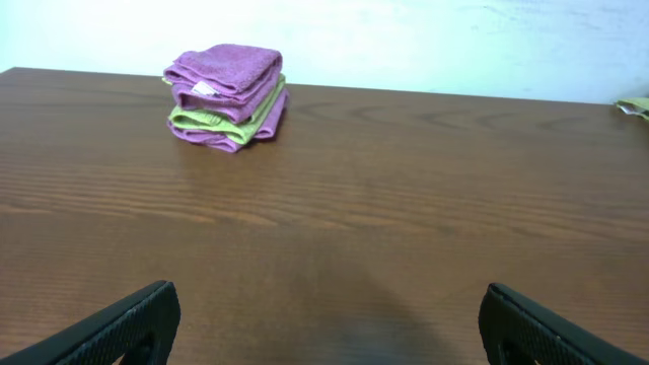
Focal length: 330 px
Operator: Reading the photo right to left like a line of Arabic text, do you come to the magenta cloth at pixel (208, 138) after or before the photo's centre?
Robot: after
Operator: Which side of the frame should the arm head for if it wants to touch the white label at pixel (201, 87): left or right?
Robot: left
